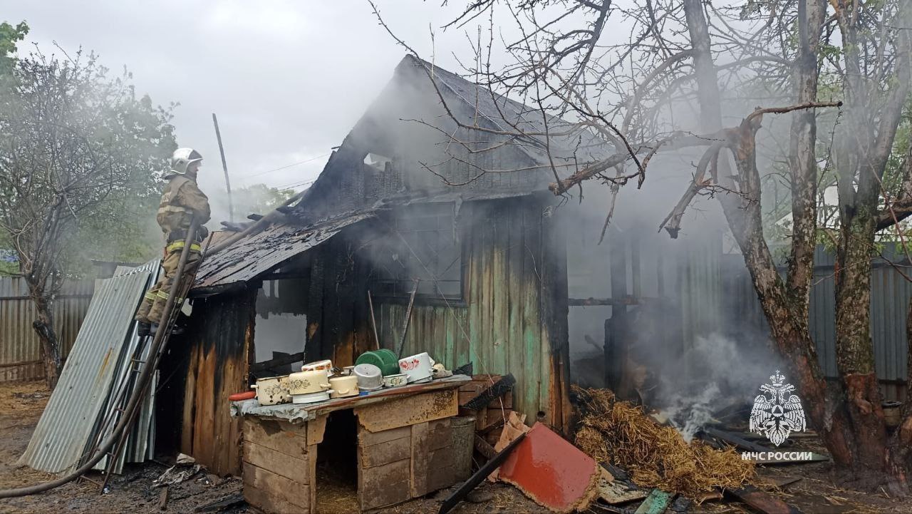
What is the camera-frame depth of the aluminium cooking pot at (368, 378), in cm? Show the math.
Edges: (353, 373), (382, 373)
True size across the view ≈ 30.1 cm
Apparent size = 382 − 353 = 29 px
Focal length ≈ 510 px
Depth = focal length × true size ÷ apparent size = 510 × 30.1 ÷ 29 = 529.3 cm
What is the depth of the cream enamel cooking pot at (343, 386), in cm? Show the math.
Edges: (330, 386), (358, 386)
True size across the view ≈ 27.9 cm
Apparent size = 358 − 330 = 28 px
Depth = focal length × true size ÷ apparent size = 510 × 27.9 ÷ 28 = 508.2 cm
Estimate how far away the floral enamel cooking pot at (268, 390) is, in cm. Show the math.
Edges: (251, 386), (288, 386)
True size across the view ≈ 36.3 cm
Apparent size = 288 − 251 = 37 px
Depth = focal length × true size ÷ apparent size = 510 × 36.3 ÷ 37 = 500.4 cm
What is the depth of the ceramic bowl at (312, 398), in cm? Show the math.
Edges: (291, 400), (330, 395)
True size across the view ≈ 38.1 cm
Apparent size = √((330 − 291)² + (400 − 395)²) = 39 px
Depth = focal length × true size ÷ apparent size = 510 × 38.1 ÷ 39 = 498.2 cm
